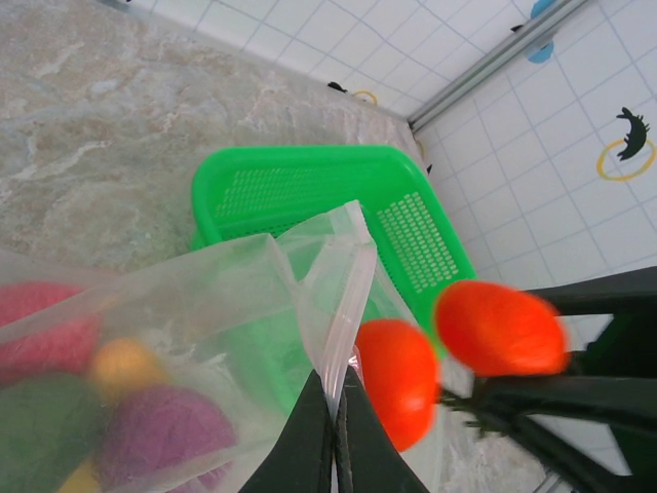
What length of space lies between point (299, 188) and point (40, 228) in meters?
0.25

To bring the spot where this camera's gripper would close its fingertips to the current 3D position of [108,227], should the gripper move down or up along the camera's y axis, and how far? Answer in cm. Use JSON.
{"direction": "up", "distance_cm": 5.2}

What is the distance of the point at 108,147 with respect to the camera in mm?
388

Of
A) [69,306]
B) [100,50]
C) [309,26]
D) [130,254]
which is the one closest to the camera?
[69,306]

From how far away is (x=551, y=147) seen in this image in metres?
0.73

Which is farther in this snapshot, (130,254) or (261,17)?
(261,17)

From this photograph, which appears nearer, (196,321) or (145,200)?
(196,321)

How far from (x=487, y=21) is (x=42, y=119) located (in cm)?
70.3

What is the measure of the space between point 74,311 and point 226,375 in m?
0.11

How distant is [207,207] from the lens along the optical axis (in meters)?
0.32

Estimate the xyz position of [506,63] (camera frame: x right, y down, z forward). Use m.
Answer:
(0.350, -0.361, 0.778)

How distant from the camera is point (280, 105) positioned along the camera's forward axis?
59.6 centimetres

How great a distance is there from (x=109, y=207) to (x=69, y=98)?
0.12m

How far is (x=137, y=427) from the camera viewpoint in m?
0.26

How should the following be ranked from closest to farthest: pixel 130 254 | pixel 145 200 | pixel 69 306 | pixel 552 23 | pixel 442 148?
pixel 69 306 < pixel 130 254 < pixel 145 200 < pixel 552 23 < pixel 442 148

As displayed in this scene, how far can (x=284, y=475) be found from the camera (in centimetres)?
5.4

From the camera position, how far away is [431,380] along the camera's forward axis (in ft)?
0.41

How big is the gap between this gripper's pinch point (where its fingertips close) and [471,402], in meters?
0.06

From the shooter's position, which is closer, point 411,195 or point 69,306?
point 69,306

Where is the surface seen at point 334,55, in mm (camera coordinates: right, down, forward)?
(12, -331, 689)

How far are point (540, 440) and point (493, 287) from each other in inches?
1.94

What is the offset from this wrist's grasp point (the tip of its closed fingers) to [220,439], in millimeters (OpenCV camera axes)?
(-72, 93, 170)

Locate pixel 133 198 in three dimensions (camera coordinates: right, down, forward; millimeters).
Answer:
(-185, -48, 383)

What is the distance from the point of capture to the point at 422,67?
77.6 cm

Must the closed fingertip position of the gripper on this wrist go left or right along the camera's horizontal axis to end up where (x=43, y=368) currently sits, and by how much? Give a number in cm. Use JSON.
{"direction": "left", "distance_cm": 18.0}

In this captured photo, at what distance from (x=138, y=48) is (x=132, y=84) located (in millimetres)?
59

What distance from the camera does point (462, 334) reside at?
129 mm
